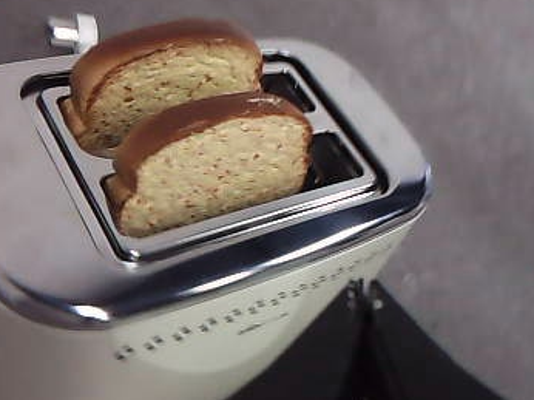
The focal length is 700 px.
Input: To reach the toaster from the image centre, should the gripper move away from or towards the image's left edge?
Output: towards
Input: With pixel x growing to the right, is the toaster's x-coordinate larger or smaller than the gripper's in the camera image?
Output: smaller
